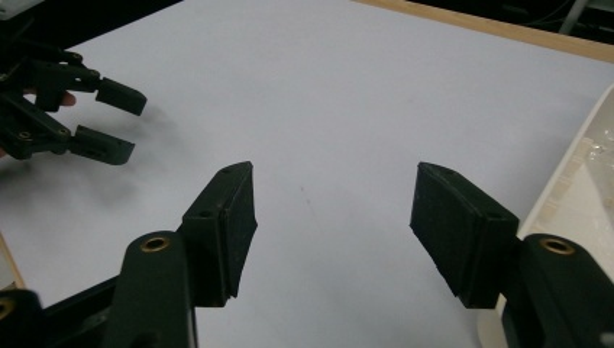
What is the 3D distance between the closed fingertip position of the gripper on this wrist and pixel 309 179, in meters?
0.146

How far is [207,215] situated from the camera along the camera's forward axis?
0.238ft

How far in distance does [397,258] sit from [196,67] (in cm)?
32.9

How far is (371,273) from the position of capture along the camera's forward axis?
0.204 m

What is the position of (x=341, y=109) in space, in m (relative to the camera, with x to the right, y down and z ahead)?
(0.034, -0.063, 0.312)

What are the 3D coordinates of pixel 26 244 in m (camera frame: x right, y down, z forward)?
(-0.216, 0.054, 0.241)

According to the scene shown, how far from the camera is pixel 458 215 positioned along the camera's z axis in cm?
7.8

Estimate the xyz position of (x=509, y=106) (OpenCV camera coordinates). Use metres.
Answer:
(0.189, -0.063, 0.292)

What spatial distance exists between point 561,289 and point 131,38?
553 mm

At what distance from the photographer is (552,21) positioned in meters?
1.508

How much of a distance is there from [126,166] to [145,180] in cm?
3.1

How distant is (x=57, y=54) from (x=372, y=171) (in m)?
0.281

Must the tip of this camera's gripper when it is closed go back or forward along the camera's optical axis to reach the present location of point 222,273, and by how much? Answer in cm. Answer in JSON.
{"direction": "back", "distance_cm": 3.9}

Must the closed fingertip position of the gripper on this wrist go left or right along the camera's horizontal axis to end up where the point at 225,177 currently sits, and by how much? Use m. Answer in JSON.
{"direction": "left", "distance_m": 0.032}

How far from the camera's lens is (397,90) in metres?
0.322

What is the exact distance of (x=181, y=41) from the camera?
441 mm

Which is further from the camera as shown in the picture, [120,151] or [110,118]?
[110,118]

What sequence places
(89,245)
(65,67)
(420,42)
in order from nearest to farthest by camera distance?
(89,245)
(65,67)
(420,42)

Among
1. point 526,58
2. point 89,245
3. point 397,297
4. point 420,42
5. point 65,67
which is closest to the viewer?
point 397,297

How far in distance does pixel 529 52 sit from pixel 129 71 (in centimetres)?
47.5

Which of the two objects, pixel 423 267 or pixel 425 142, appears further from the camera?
pixel 425 142

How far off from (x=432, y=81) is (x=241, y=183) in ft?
0.979

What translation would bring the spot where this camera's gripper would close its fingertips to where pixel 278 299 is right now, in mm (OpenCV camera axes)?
(-26, 73, 86)

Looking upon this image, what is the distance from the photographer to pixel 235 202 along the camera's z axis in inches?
3.14

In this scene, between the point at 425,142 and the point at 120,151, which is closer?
the point at 120,151

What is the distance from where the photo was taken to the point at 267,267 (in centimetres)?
21.3

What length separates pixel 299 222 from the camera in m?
0.233
